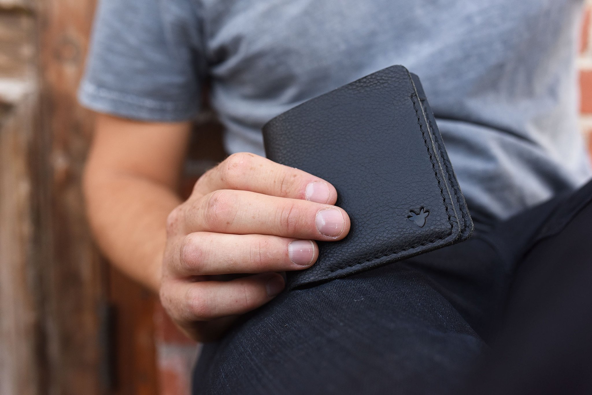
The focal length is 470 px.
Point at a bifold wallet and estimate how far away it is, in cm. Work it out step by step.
Location: (375, 172)
Endpoints: (339, 89), (410, 256)
Apparent span = √((410 - 339)² + (256 - 89)²) = 181 px
Actual span ≈ 9.0 cm
Depth = focal length · actual span / apparent span = 470 · 9.0 / 181 = 23.4 cm
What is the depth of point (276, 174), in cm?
23.6
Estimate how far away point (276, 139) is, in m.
0.258
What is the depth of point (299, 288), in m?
0.238
